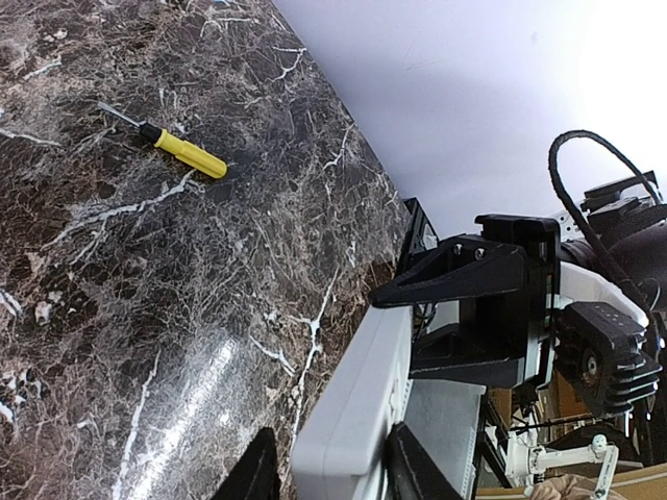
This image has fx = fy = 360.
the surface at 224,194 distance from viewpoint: 35.9 cm
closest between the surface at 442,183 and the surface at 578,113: the surface at 578,113
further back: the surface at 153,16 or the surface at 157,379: the surface at 153,16
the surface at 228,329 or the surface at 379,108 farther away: the surface at 379,108
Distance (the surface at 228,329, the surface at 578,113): 73.7 cm
